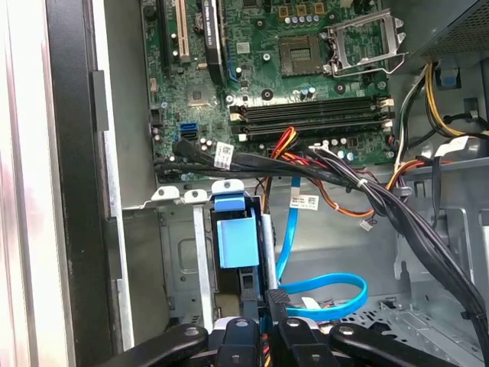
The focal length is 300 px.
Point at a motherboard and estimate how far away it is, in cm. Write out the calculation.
Pixel: (240, 72)
Edges: (148, 82), (386, 82)
Size in the image = 386 − 148 = 238 px
True size ≈ 24.3 cm
Depth = focal length × true size / size in the image = 300 × 24.3 / 238 = 30.6 cm
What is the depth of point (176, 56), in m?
0.303
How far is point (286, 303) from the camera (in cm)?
14.4
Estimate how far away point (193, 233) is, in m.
0.318
